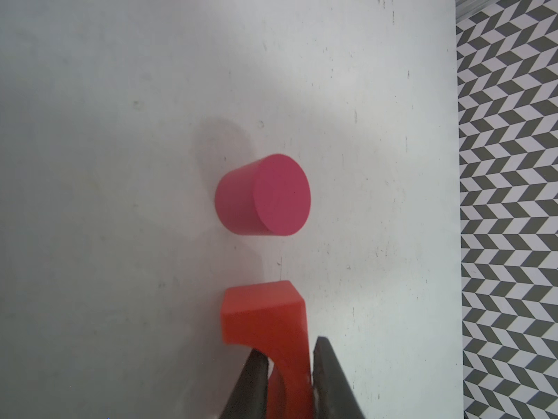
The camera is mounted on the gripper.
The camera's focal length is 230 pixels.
distance from the surface at (496,382) to the surface at (31,358)? Report lengths in metres. 0.632 meters
Depth to the surface at (415,387), please. Report lengths in metres. 0.227 meters
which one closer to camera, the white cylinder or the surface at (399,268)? I don't see a white cylinder.
